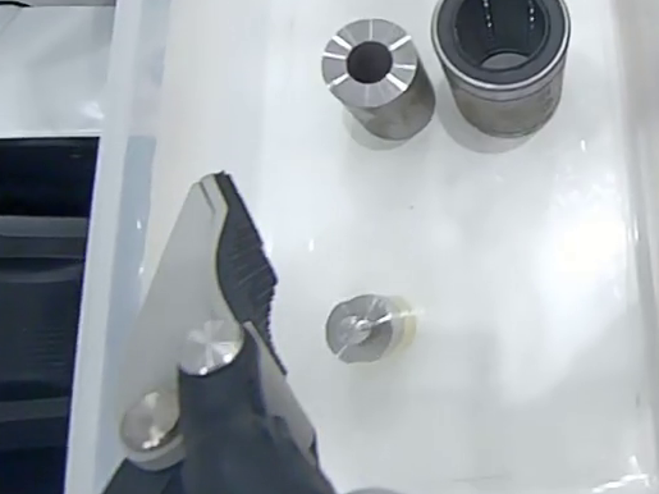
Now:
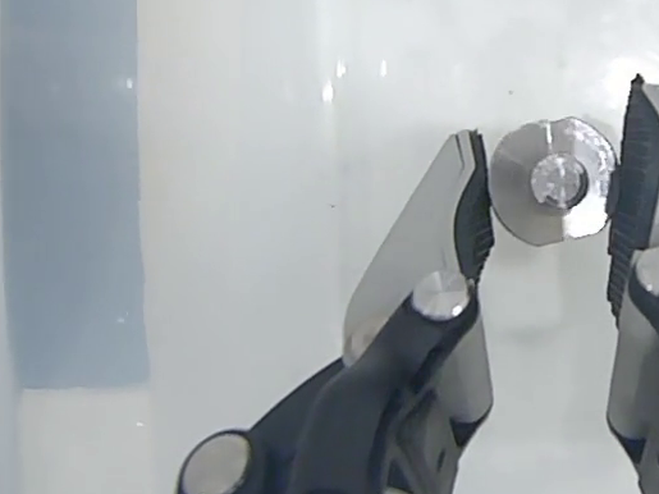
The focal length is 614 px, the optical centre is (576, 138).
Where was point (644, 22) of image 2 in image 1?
[450, 226]
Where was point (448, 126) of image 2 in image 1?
[331, 293]
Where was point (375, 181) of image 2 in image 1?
[285, 329]
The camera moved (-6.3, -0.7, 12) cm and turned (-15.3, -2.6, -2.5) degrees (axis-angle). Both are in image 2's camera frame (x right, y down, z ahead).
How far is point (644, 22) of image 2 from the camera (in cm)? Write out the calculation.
Same point in image 1: (450, 226)
Lens distortion: small
Without the rotation = (450, 226) rotated by (15.3, 2.6, 2.5) degrees = (479, 56)
Parallax in x = 479 − 644 = -165 px
Pixels from centre = 479 − 576 = -97 px
Depth = (focal length × move right − pixels from centre × move ahead) ÷ parallax = (614 × (-6.3) − (-97) × 12) ÷ (-165) = (-3868.2 − (-1164)) ÷ (-165) = -2704.2 ÷ (-165) = 16.4 cm
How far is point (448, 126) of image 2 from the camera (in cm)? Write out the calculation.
Same point in image 1: (331, 293)
Lens distortion: small
Without the rotation = (331, 293) rotated by (15.3, 2.6, 2.5) degrees = (366, 115)
Parallax in x = 366 − 448 = -82 px
Pixels from centre = 366 − 576 = -210 px
Depth = (focal length × move right − pixels from centre × move ahead) ÷ parallax = (614 × (-6.3) − (-210) × 12) ÷ (-82) = (-3868.2 − (-2520)) ÷ (-82) = -1348.2 ÷ (-82) = 16.4 cm
